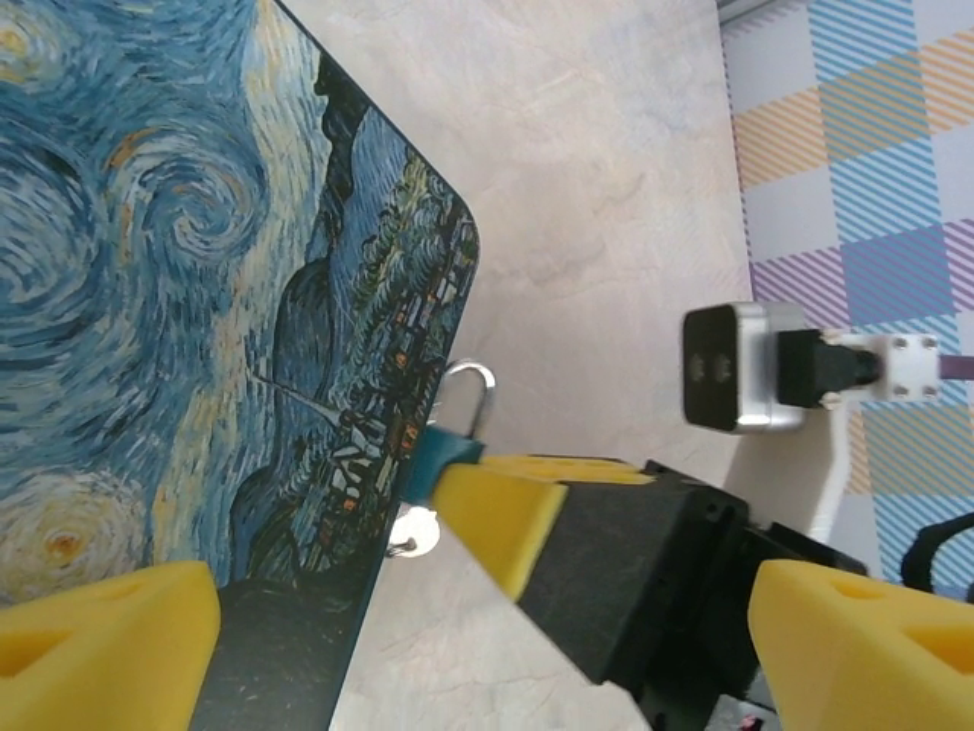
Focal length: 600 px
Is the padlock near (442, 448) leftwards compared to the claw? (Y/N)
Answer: Y.
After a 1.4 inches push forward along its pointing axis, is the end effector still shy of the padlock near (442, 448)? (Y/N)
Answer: Y.
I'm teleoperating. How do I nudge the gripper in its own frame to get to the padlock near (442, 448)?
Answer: Left 0.4 inches, then down 1.1 inches, then forward 3.3 inches.
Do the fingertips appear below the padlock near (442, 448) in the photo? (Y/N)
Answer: Y.
